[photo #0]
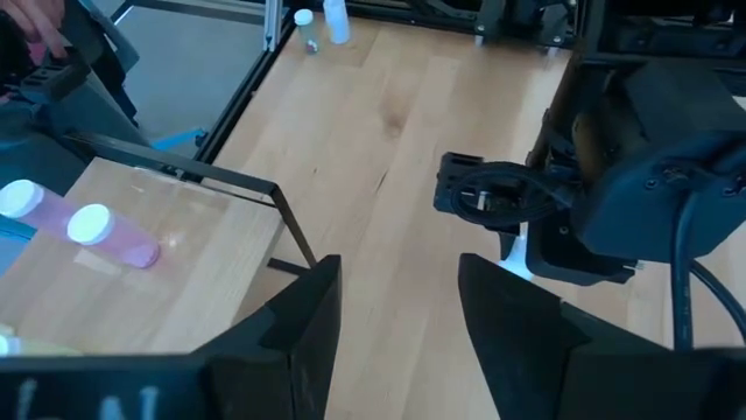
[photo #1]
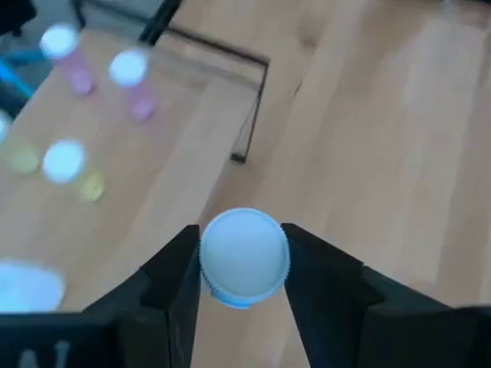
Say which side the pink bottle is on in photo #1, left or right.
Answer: left
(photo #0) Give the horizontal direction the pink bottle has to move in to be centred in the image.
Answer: right
